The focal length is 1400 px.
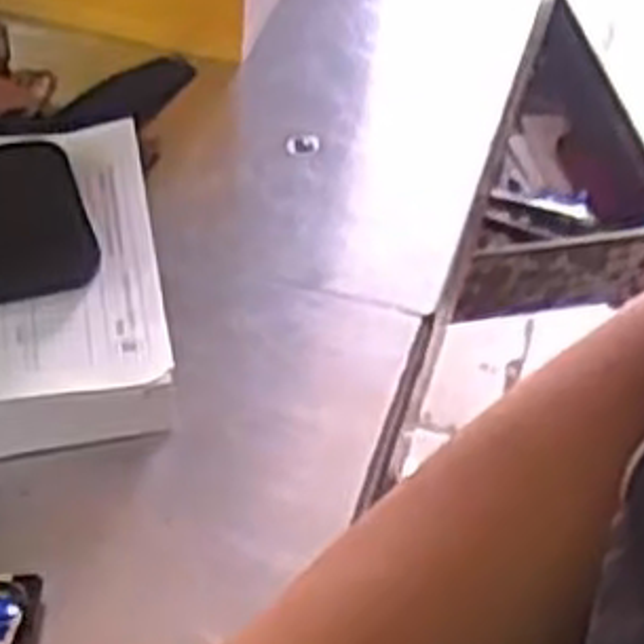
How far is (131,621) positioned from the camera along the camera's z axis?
0.466m

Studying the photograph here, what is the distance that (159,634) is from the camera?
465 mm

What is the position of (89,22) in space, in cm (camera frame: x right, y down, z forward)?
(-11.1, -14.2, 68.4)

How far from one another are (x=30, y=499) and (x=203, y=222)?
154mm

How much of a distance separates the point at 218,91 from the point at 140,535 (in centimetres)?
23.8

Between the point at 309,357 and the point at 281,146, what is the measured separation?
0.399 feet

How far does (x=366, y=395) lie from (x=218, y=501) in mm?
75

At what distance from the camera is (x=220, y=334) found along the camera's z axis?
0.556 meters

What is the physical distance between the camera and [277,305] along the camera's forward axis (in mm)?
572

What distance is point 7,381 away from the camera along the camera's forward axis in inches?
19.63

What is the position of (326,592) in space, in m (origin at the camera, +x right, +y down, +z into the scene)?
(0.001, 0.077, 0.396)

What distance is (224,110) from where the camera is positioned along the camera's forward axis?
0.640m

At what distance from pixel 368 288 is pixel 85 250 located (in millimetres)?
117

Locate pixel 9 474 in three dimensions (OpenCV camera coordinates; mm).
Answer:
(-114, 55, 502)

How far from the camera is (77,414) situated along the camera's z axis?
0.505 metres

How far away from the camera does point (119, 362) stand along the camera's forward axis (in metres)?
0.510

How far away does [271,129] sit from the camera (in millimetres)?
639
